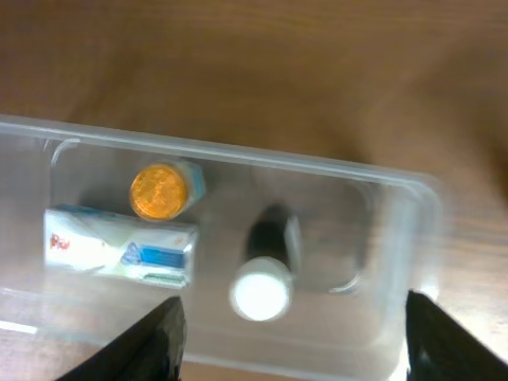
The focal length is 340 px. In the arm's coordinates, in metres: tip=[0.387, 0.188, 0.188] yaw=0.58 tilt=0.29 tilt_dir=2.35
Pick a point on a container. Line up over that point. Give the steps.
Container: pixel (26, 164)
Going straight down, the gripper lands at: (296, 197)
Gap right in the picture ≈ -0.241 m
Gap up in the picture ≈ 0.025 m
Picture right, in the arm's axes = (cos(yaw), sin(yaw)) = (cos(0.58), sin(0.58)) = (0.836, 0.548)
Picture up, in the arm's axes = (-sin(yaw), cos(yaw)) = (-0.548, 0.836)
Move = gap right × picture right + gap up × picture up = -0.241 × (0.836, 0.548) + 0.025 × (-0.548, 0.836) = (-0.215, -0.111) m
Goal = tip + move = (0.387, 0.188) + (-0.215, -0.111) = (0.172, 0.077) m
Distance to move = √((-0.215)² + (-0.111)²) = 0.242 m
Lined up to begin with (within 0.02 m)? 0.242 ≥ 0.02, so no
